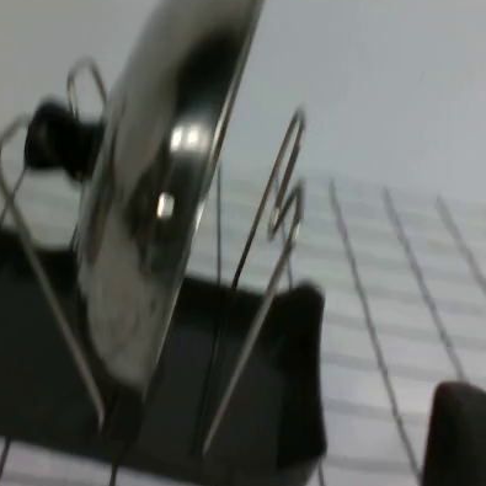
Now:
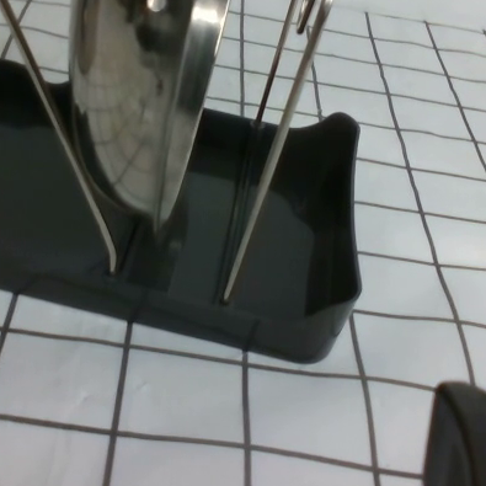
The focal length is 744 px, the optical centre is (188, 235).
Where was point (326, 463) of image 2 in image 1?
out of view
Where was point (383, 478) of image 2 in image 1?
out of view
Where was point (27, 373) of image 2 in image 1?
out of view
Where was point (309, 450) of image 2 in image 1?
out of view
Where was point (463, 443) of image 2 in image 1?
on the gripper
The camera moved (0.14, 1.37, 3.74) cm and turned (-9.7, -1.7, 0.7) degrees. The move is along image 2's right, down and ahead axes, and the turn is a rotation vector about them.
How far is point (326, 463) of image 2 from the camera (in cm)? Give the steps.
Same point in image 1: out of view, so can't triangulate
Depth by eye ~ 28.6 cm
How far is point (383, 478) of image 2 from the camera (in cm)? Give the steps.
Same point in image 1: out of view, so can't triangulate
Depth by eye ~ 28.6 cm
